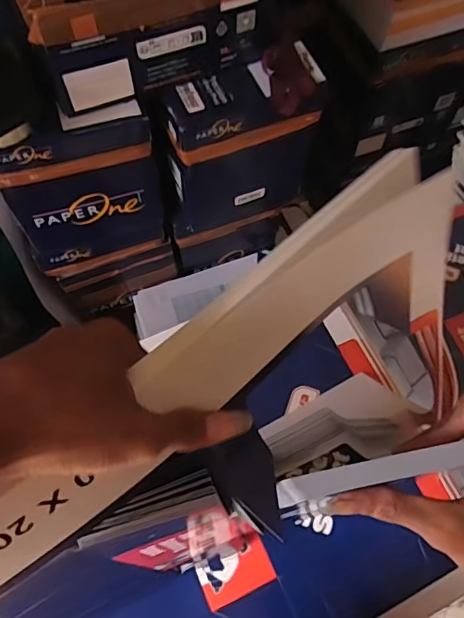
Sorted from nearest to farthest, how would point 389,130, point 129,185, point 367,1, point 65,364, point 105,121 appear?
1. point 65,364
2. point 105,121
3. point 129,185
4. point 367,1
5. point 389,130

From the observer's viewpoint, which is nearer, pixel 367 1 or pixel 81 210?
pixel 81 210

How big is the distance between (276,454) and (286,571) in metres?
0.132

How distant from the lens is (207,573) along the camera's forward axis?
57.1cm

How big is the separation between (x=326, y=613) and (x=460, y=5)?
1170 millimetres

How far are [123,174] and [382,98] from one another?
776 millimetres

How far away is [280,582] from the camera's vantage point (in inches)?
22.03

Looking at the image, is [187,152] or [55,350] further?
[187,152]

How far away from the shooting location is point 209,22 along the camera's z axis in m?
0.659

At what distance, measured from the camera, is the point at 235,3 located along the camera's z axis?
0.651 meters

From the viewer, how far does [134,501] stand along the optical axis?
272 mm

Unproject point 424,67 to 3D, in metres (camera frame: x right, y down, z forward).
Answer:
(0.450, -0.564, 1.172)

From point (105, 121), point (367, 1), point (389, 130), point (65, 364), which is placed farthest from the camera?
point (389, 130)

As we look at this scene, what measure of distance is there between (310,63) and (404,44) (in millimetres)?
461

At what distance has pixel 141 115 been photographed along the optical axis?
2.356 feet

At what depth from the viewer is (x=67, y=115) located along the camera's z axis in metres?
0.693

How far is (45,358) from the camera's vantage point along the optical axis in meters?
0.211

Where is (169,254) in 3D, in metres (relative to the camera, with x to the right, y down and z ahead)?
(-0.124, -0.108, 1.032)

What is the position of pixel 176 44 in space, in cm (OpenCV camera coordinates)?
(-7.0, -33.9, 66.7)

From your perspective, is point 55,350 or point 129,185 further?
point 129,185

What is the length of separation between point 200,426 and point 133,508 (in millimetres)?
59

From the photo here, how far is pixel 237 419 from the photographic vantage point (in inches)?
10.72

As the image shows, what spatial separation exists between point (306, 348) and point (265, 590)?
0.296 meters
